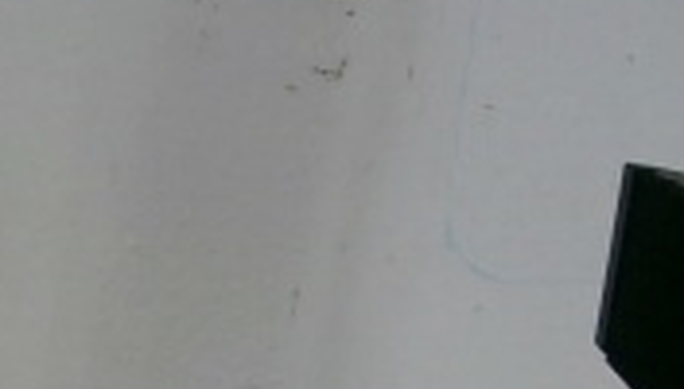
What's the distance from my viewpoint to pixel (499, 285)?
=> 0.376 m
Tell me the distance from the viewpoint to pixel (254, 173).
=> 0.325 m
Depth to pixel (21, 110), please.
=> 0.286 m
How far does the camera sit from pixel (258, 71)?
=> 0.317 m
